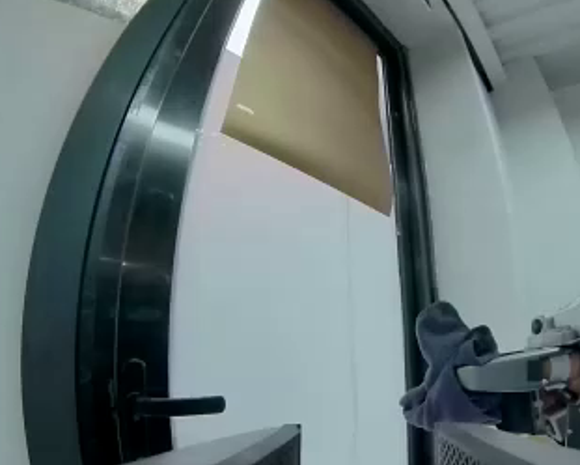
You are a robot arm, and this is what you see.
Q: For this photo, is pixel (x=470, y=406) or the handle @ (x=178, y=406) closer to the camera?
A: Pixel (x=470, y=406) is closer.
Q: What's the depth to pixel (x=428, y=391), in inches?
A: Somewhere near 8.6in.
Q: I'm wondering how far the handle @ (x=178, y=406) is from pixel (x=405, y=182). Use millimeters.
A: 960mm or so.
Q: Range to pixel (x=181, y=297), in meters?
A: That's 0.443m.
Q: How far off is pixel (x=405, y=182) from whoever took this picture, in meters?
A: That's 0.979m.
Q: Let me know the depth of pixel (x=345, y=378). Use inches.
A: 23.5in from the camera.
